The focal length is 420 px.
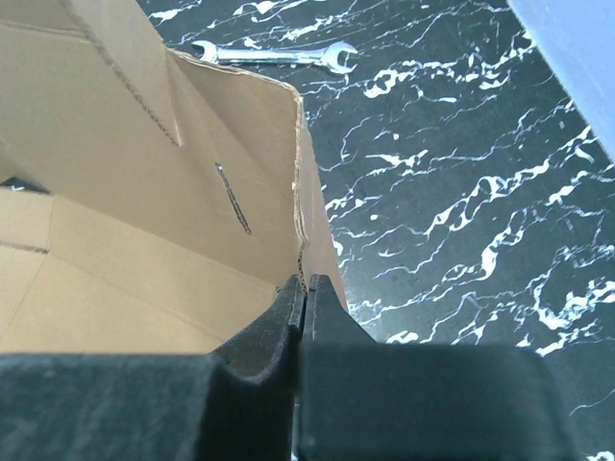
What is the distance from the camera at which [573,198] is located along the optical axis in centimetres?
41.6

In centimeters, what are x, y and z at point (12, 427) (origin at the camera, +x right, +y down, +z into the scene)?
(-2.1, 1.4, 3.1)

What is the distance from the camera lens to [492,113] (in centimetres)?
43.8

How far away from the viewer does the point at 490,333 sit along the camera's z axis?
0.391 metres

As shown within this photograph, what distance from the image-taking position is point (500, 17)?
1.512 ft

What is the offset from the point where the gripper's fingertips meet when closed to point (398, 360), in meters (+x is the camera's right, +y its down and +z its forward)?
(0.007, -0.009, -0.116)

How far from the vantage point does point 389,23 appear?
0.463 metres

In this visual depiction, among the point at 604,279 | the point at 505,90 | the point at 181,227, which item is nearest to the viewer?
the point at 181,227

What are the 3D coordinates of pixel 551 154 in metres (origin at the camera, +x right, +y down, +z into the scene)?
(0.259, -0.081, 0.426)

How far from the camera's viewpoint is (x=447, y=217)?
0.416 metres

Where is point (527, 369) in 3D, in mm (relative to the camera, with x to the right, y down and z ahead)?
(18, 11, 32)

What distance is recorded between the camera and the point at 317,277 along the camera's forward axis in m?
0.139

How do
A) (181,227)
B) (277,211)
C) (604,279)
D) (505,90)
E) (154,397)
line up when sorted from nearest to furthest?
(154,397)
(277,211)
(181,227)
(604,279)
(505,90)

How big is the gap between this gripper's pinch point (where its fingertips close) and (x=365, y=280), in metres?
0.264

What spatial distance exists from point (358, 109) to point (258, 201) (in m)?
0.242

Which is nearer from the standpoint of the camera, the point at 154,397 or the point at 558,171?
the point at 154,397

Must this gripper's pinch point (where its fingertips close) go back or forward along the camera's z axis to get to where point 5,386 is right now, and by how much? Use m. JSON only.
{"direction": "back", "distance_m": 0.116}

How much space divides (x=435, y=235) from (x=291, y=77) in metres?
0.228

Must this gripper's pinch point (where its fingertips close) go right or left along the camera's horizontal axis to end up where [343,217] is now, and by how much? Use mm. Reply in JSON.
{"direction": "right", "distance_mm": 36}

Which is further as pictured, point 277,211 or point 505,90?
point 505,90

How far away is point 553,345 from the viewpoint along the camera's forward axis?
387 mm

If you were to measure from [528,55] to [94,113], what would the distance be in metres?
0.440

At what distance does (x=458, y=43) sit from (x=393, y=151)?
150mm

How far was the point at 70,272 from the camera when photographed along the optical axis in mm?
413

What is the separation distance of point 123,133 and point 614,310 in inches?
17.98
